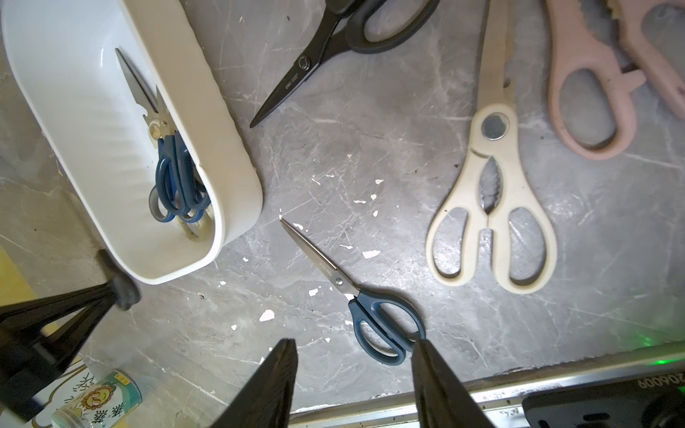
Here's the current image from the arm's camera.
From the fingertips, the distance to the black scissors at (326, 45) comes to 187 mm.
The forward distance from the fingertips along the gripper's axis to the slim dark-blue-handled steel scissors at (365, 304) is 104 mm.
For alignment with the slim dark-blue-handled steel scissors at (365, 304), the direction of travel is right.
